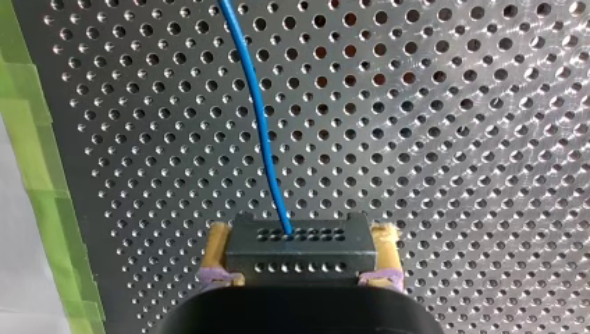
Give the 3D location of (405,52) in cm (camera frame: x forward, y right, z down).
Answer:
(27.8, 7.2, -8.4)

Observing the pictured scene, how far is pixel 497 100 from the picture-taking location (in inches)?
11.47

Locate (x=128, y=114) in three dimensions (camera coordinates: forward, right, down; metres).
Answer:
(0.318, -0.127, -0.048)

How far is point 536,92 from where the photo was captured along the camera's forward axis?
0.281 metres

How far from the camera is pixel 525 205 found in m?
0.320

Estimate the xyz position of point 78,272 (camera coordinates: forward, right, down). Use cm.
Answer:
(39.9, -20.6, 8.8)

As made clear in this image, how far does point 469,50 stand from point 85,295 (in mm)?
401

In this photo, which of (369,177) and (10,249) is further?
(10,249)

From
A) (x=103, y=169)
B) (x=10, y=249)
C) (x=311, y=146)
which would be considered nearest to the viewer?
(x=311, y=146)

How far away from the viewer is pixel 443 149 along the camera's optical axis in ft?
1.008

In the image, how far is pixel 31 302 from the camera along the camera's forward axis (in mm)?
427

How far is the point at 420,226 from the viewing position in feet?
1.116

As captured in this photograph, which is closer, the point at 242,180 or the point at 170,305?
the point at 242,180

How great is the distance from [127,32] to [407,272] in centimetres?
28.9

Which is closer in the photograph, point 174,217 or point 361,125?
point 361,125

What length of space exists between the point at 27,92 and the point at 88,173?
74 mm

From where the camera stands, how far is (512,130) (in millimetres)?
294

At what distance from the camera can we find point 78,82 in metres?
0.311

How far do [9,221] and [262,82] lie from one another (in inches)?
10.71

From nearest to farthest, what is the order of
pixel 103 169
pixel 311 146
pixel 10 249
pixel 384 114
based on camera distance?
1. pixel 384 114
2. pixel 311 146
3. pixel 103 169
4. pixel 10 249

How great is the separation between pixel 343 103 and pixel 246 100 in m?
0.069

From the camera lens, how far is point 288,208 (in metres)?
0.345

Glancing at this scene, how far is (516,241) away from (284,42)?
23.8cm
